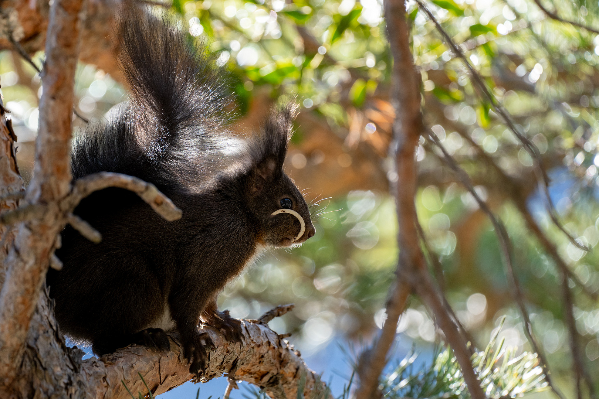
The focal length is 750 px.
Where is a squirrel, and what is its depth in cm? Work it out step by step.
Location: (196, 180)
Edge pixels: (145, 344), (205, 45)
Size in pixels = √((205 - 145)² + (344 - 45)²) = 305 px
Physical size ≈ 22.5 cm
Distance = focal length × physical size / size in pixels = 750 × 22.5 / 305 = 55.3 cm
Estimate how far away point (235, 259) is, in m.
0.59
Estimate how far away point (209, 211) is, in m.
0.59
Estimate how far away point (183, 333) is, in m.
0.54
